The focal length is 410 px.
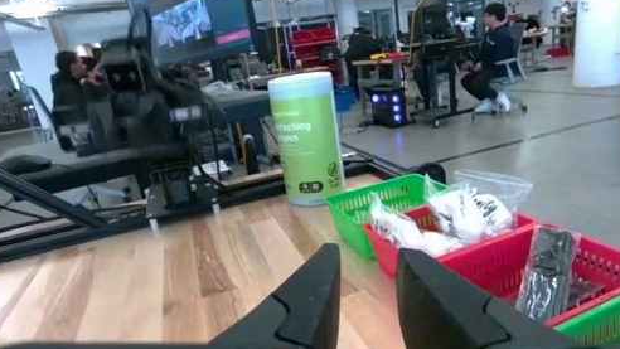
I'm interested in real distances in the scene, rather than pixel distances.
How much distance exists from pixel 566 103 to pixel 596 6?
1.436m

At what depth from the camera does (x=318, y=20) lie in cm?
532.4

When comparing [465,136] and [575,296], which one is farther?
[465,136]

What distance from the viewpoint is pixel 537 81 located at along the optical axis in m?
6.792

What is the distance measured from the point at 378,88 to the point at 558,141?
240.8cm

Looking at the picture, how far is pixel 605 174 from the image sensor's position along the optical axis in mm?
3053

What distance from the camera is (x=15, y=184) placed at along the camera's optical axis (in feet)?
2.158

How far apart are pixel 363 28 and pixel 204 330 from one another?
542.5 cm

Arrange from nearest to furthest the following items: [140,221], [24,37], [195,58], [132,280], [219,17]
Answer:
[132,280], [140,221], [219,17], [195,58], [24,37]

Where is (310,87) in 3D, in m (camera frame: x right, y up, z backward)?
(0.002, 0.136, -0.649)

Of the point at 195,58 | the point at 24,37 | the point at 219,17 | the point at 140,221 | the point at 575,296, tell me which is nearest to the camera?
the point at 575,296

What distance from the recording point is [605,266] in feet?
1.127

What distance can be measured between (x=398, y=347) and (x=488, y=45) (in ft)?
15.889

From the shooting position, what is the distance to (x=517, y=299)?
381mm

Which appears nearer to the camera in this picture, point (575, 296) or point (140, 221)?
point (575, 296)

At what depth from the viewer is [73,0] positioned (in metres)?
4.954

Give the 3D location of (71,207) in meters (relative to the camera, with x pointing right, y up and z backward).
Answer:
(-0.389, -0.054, -0.683)

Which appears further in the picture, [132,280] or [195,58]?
[195,58]

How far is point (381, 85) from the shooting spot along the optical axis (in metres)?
5.626

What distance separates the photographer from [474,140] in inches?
173.99

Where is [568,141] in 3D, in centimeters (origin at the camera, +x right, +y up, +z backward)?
(257.9, 32.7, -394.7)

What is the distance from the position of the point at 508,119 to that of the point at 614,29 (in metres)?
2.140

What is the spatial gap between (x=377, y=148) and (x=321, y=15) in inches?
77.92
